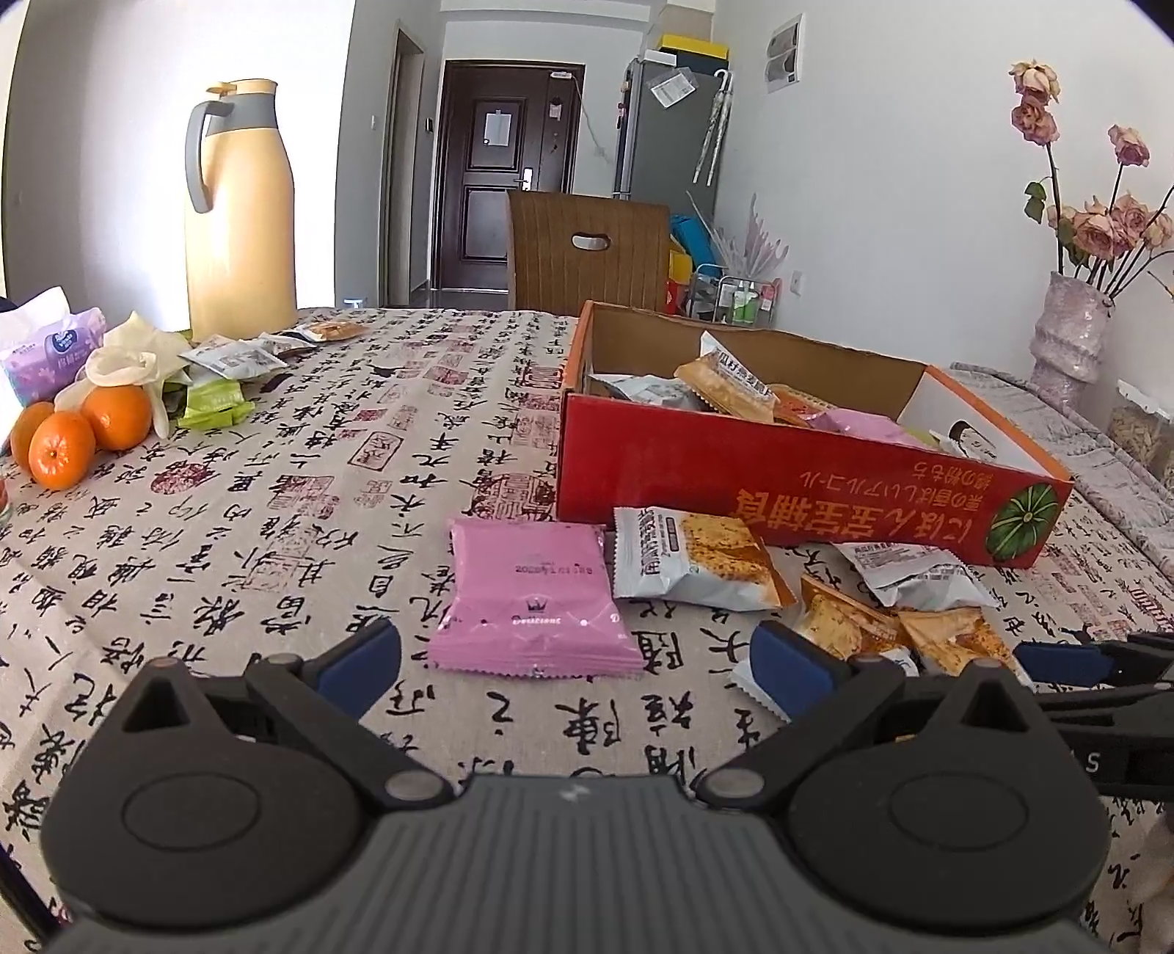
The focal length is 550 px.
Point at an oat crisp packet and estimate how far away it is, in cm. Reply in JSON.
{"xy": [670, 555], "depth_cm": 22.1}
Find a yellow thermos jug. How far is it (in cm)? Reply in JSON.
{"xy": [238, 233], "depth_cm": 45.3}
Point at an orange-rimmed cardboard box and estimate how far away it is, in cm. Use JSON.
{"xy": [800, 485], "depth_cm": 25.0}
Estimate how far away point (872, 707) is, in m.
0.073
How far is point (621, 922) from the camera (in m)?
0.039
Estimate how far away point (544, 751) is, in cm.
16.1
